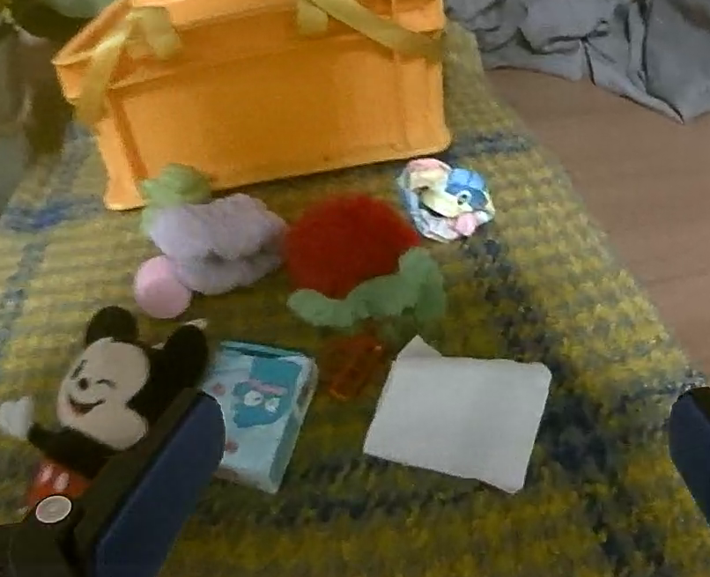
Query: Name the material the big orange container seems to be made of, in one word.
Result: Plastic
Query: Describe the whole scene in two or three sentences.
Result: Several small items lie on a yellow and blue checked woven cover, including a Mickey Mouse plush, a light-blue packet, a white cloth, fluffy red and lilac items with green parts, and a crumpled multicoloured item. A big orange container with yellow straps stands behind them. Grey fabric lies on a brown surface at the upper right, and dark gripper fingers show at the lower edges.
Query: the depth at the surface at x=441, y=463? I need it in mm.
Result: Approximately 239 mm.
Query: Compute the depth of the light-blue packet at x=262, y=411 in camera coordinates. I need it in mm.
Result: Approximately 247 mm.
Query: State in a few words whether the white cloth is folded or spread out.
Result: Folded into a rough rectangle
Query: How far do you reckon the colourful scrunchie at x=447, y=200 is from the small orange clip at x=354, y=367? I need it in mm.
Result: Approximately 120 mm.
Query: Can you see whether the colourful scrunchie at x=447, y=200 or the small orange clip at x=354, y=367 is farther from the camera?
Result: The colourful scrunchie.
